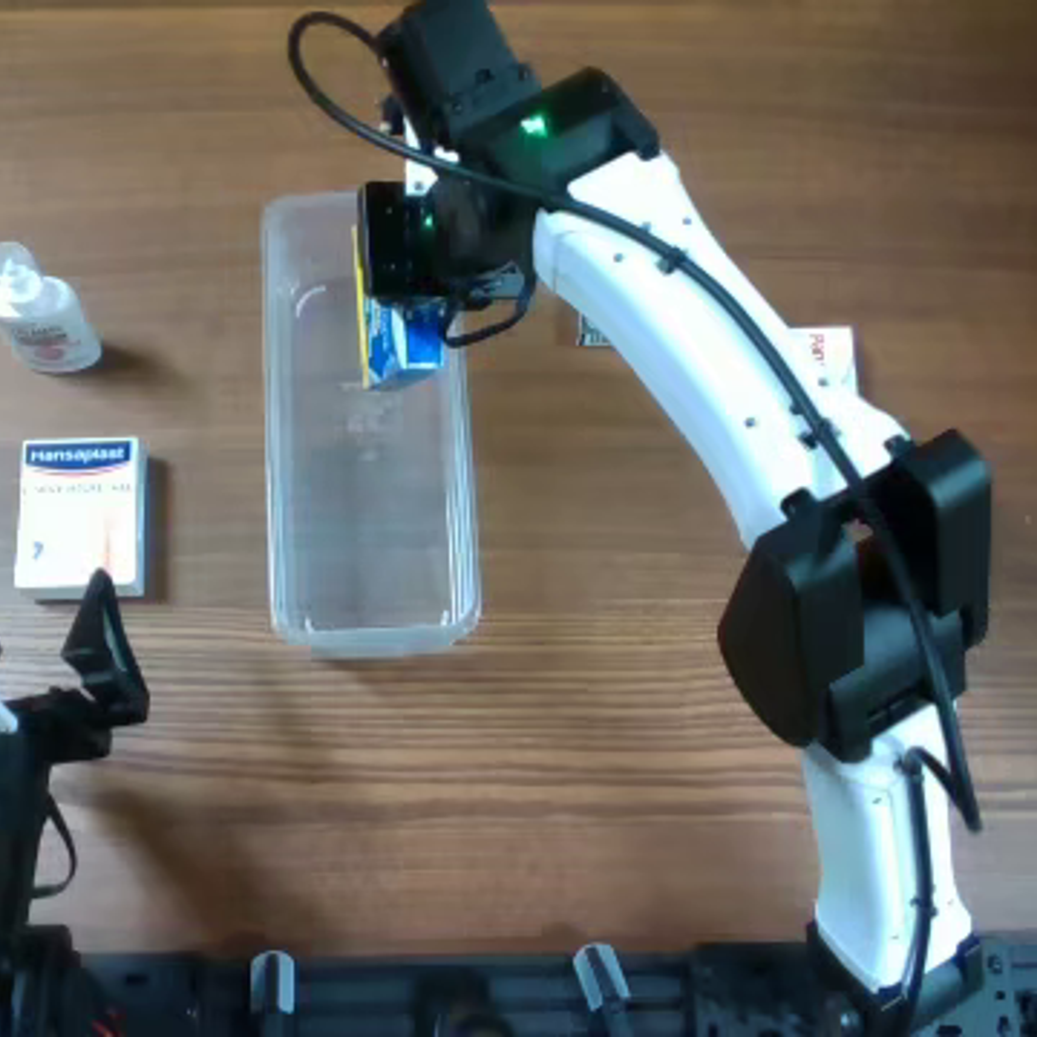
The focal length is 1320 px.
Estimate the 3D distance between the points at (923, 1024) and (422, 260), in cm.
48.8
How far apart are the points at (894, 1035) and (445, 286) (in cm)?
46.7
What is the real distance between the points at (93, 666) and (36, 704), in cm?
3.6
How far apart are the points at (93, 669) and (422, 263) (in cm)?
28.7
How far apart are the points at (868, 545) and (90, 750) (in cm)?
42.0
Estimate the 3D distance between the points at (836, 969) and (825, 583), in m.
0.31
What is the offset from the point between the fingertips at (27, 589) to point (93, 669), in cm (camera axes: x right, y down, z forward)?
5.5, 3.9, -6.7
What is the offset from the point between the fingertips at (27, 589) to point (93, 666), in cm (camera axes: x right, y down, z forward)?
5.5, 3.8, -7.0
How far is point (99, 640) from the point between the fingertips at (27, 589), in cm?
9.8
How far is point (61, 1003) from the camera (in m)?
0.69
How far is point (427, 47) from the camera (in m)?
0.63
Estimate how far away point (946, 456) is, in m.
0.49
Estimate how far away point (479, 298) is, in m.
0.78
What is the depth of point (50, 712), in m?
0.68
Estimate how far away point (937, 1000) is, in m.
0.68
